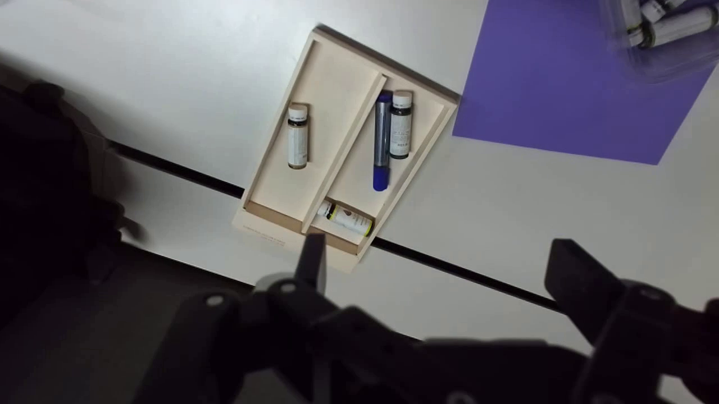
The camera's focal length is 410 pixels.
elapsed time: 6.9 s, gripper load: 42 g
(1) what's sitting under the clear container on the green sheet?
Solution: the sheet is actually purple, not green.
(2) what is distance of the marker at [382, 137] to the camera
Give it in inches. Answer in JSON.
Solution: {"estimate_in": 19.5}
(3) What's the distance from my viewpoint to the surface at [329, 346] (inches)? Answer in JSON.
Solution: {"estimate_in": 3.5}
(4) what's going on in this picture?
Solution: a dark gripper is over a pale table with a divided wooden tray holding small bottles and a marker, next to a purple sheet and a clear container.
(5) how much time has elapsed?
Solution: 6.9 s
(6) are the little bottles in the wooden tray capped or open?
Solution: they're all capped.
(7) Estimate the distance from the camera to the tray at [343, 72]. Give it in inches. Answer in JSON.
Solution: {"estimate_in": 18.6}
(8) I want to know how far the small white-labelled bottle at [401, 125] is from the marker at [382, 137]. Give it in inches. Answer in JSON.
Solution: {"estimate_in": 1.1}
